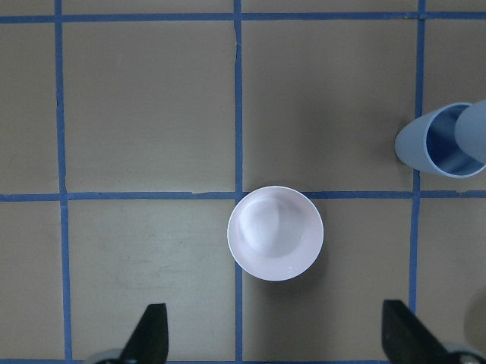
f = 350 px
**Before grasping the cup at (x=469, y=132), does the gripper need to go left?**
no

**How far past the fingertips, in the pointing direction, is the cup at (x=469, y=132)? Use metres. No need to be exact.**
0.19 metres

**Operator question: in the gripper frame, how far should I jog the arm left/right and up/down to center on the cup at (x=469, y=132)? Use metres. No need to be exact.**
right by 0.20 metres and up by 0.09 metres

